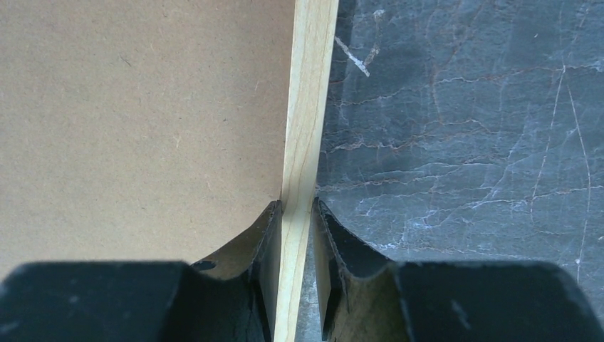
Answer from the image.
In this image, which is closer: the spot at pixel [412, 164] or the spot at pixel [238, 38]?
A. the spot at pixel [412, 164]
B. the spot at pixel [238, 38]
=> B
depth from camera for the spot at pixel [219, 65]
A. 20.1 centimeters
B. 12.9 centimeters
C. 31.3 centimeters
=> B
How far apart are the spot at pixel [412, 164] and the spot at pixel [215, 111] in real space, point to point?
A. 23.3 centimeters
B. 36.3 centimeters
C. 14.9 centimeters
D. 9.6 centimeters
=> D
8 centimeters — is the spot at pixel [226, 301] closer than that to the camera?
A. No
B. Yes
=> B
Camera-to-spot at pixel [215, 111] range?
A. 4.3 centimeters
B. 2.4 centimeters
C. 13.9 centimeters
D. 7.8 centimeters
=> C
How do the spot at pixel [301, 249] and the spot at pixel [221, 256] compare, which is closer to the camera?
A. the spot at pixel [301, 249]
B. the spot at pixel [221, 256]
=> B
